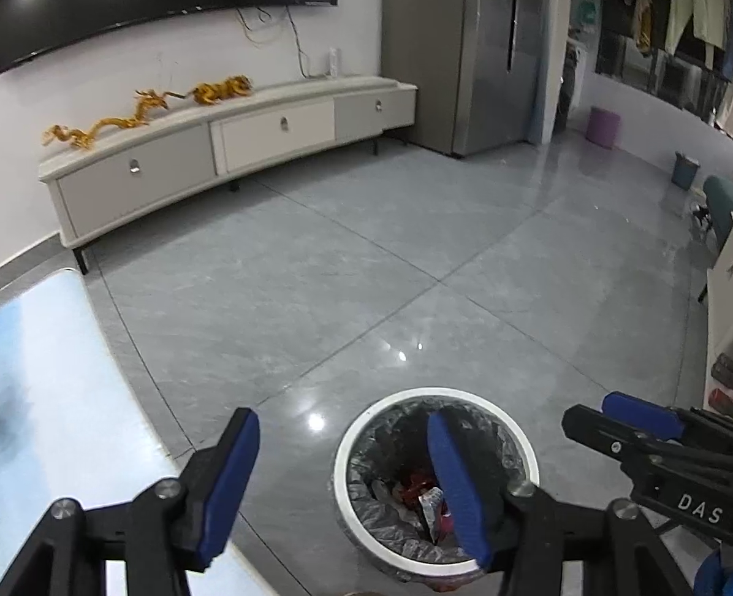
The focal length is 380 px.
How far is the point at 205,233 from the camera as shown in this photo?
4.180ft

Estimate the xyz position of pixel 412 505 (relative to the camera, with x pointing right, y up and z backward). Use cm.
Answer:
(7.1, -30.5, -49.4)

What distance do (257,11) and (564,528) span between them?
1900mm

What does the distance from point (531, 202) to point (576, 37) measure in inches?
94.04

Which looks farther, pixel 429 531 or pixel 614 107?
pixel 614 107

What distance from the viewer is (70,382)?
22.9 centimetres

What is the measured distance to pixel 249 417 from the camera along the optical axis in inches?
4.28

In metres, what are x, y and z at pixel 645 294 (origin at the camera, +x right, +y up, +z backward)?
(1.055, 0.027, -1.138)

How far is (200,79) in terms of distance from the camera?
129.8 centimetres

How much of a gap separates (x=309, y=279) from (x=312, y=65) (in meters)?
1.290

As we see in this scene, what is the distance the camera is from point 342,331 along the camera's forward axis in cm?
93.4

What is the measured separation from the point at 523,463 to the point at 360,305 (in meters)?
0.670

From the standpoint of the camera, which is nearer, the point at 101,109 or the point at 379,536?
the point at 379,536

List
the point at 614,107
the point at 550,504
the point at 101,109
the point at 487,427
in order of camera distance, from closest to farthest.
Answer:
the point at 550,504 < the point at 487,427 < the point at 101,109 < the point at 614,107

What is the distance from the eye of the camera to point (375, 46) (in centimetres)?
186.7

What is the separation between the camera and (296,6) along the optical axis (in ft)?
4.584

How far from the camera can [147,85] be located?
114.1 centimetres

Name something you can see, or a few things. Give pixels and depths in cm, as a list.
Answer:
- TV cabinet [228, 143]: 129.4 cm
- white-rimmed bin [436, 394]: 47.7 cm
